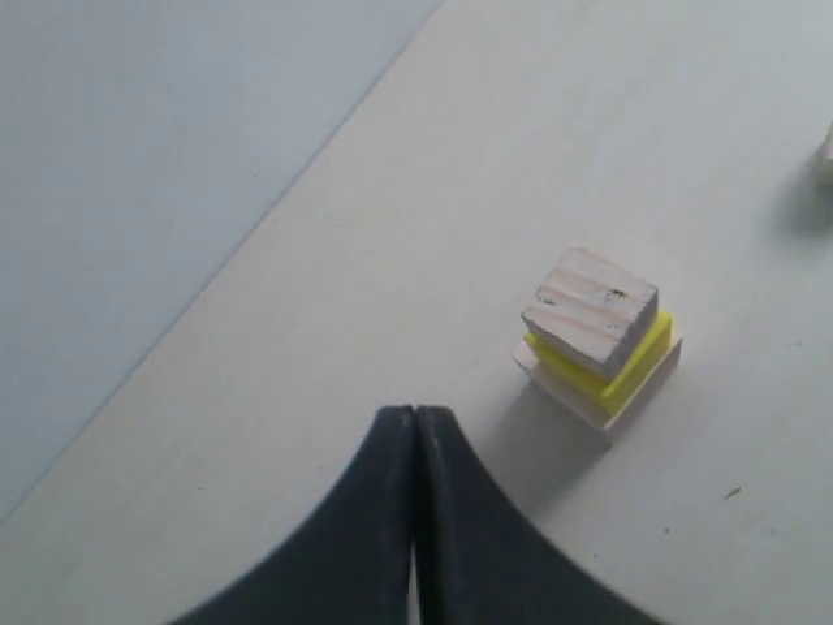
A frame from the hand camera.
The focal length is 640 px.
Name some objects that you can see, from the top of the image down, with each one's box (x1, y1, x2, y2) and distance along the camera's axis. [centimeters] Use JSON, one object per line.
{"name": "wooden block", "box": [817, 126, 833, 185], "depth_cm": 46.7}
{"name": "wooden block", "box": [522, 249, 659, 382], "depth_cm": 32.7}
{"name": "yellow block", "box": [525, 310, 673, 415], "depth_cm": 37.1}
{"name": "wooden block", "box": [513, 337, 682, 443], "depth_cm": 42.2}

